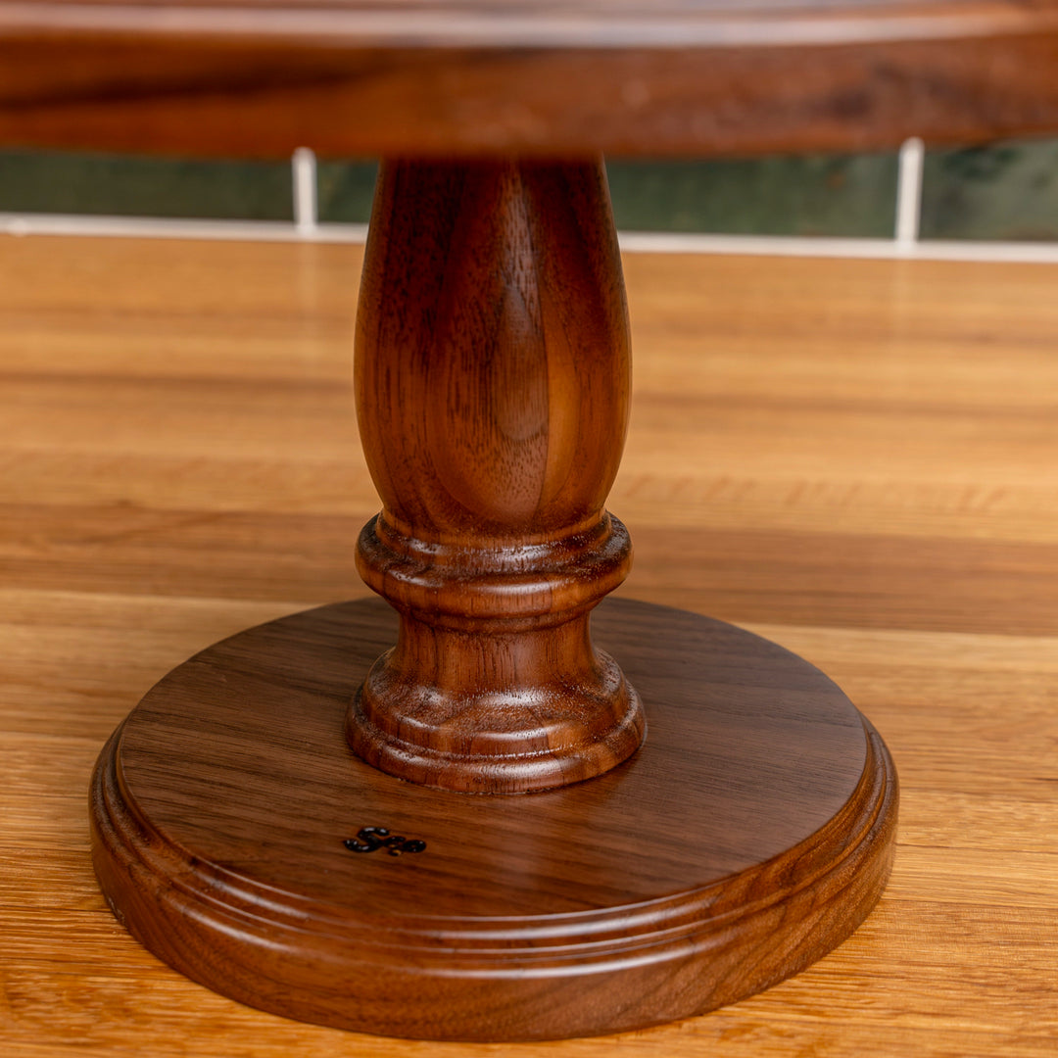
Can the hand, opened 28 mm, get around the pedestal stem? (Y/N)
N
Please, the length of the pedestal stem?
137 mm
